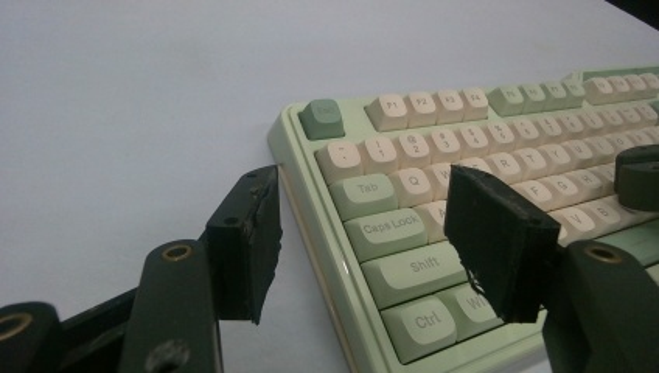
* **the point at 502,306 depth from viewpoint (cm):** 7.4
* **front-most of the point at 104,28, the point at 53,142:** point at 53,142
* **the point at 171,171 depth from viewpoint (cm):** 17.4
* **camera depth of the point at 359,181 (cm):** 14.6
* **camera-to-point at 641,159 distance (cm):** 16.3
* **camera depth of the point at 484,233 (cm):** 8.3
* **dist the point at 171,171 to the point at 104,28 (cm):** 15.4
